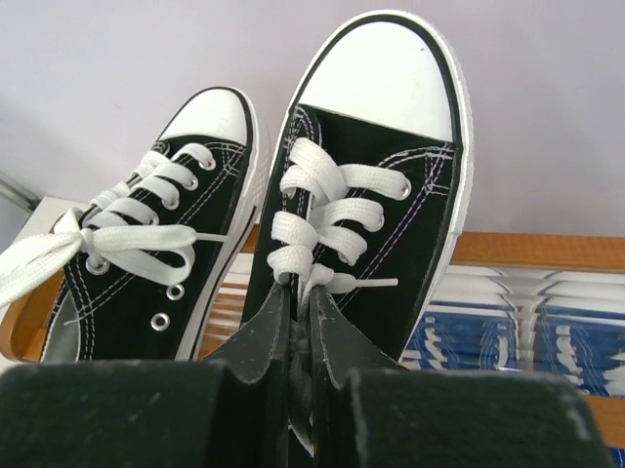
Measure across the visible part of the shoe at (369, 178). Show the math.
Real span: about 7.7 cm
Edges: (275, 155), (467, 202)
Apparent span = sqrt((467 - 275)^2 + (202 - 155)^2) = 198 px
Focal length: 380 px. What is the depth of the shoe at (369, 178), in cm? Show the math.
Depth = focal length * real span / apparent span = 380 * 7.7 / 198 = 14.8 cm
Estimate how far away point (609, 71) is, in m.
0.230
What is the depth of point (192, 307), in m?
0.200
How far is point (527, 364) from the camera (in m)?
0.270
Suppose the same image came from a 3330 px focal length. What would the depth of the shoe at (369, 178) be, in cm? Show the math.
Depth = focal length * real span / apparent span = 3330 * 7.7 / 198 = 129.5 cm
